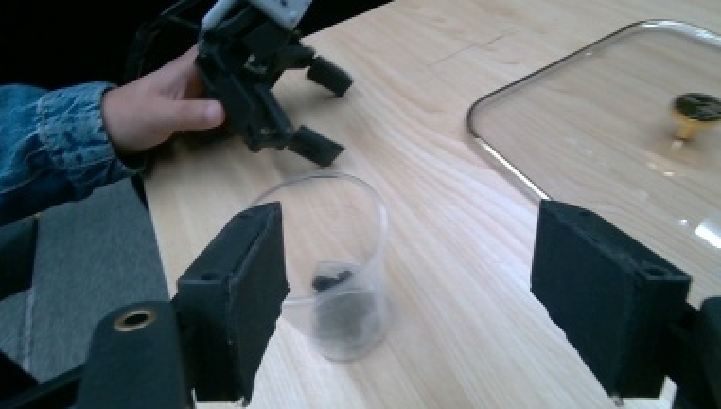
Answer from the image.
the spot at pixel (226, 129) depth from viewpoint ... 39.5 cm
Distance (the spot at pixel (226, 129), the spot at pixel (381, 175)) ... 16.8 cm
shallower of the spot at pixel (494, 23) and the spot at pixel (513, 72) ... the spot at pixel (513, 72)
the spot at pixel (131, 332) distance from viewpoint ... 6.3 cm
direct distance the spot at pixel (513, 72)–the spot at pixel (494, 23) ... 9.4 cm
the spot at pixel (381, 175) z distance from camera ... 32.3 cm
